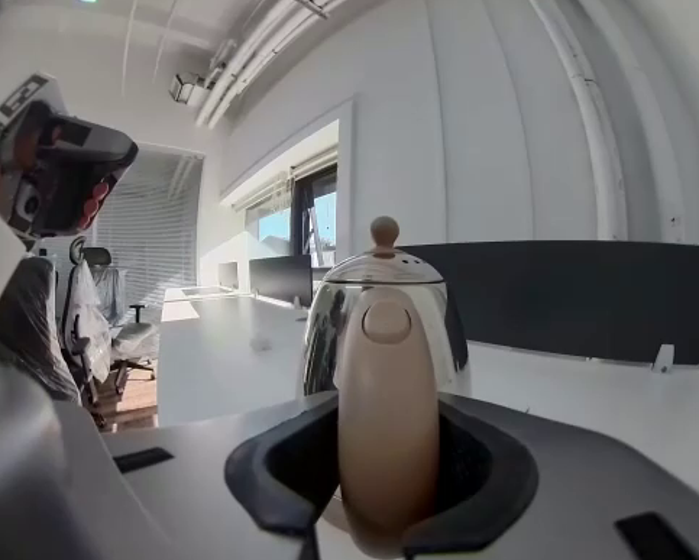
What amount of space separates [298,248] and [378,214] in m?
1.020

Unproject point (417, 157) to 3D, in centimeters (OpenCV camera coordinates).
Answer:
(27.1, -52.1, 81.7)

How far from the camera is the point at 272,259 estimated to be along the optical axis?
4.039 feet

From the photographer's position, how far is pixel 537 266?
34.7cm

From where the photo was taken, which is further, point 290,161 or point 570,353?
point 290,161

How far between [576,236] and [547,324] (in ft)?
1.281

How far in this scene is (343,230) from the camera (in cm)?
108.5

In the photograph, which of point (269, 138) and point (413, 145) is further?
point (269, 138)

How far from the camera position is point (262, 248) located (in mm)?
2332

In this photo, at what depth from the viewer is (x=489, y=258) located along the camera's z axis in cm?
42.5

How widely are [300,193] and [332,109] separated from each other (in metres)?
0.754

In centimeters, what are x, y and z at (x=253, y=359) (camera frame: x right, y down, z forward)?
(-21.6, 17.5, 46.4)

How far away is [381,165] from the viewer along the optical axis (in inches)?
37.12

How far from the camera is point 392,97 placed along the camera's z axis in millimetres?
870

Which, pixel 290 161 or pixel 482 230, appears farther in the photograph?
pixel 290 161

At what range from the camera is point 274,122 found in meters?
1.631

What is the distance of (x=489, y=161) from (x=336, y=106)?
0.990 meters

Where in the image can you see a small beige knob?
(384,230)
